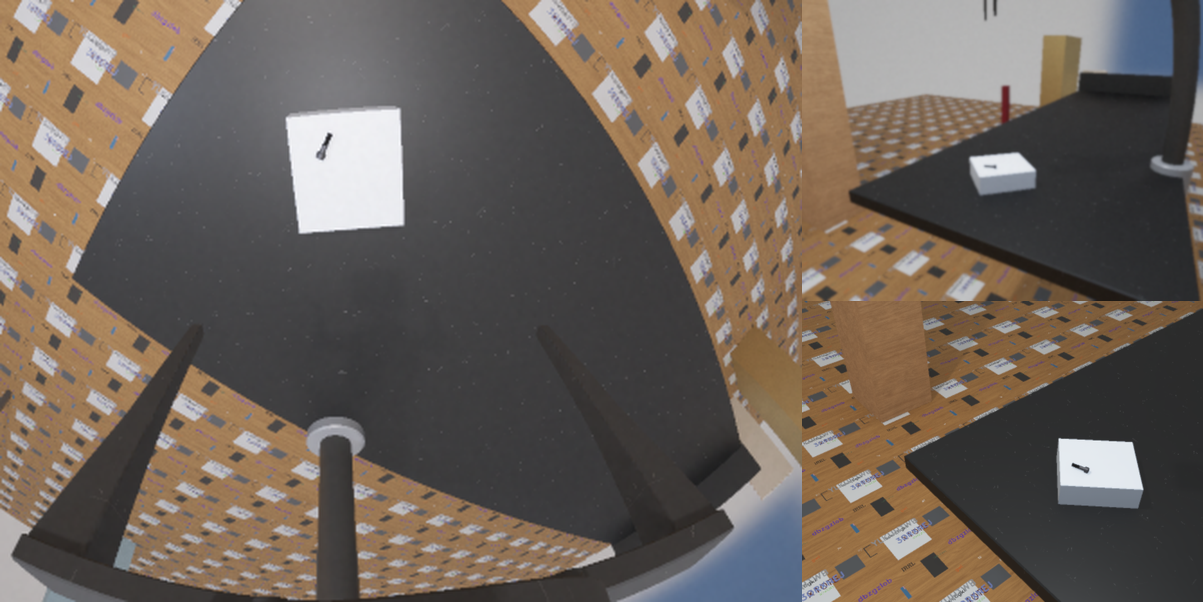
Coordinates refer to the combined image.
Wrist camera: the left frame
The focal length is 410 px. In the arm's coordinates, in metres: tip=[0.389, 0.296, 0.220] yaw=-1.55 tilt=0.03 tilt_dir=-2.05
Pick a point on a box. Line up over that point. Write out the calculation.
Box: at (348, 167)
Spot straight below the gripper: (346, 148)
Offset right in the picture ~ 0.002 m
Offset up in the picture ~ -0.019 m
Picture right, in the arm's axes = (cos(yaw), sin(yaw)) = (cos(-1.55), sin(-1.55)) = (0.021, -1.000)
Picture up, in the arm's axes = (-sin(yaw), cos(yaw)) = (1.000, 0.021)
Move = offset right * picture right + offset up * picture up = 0.002 * (0.021, -1.000) + (-0.019) * (1.000, 0.021) = (-0.019, -0.002) m
Goal = tip + move = (0.389, 0.296) + (-0.019, -0.002) = (0.370, 0.294) m
Length of the move = sqrt((-0.019)**2 + (-0.002)**2) = 0.019 m
Lined up already (within 0.02 m)? 0.019 < 0.02, so yes
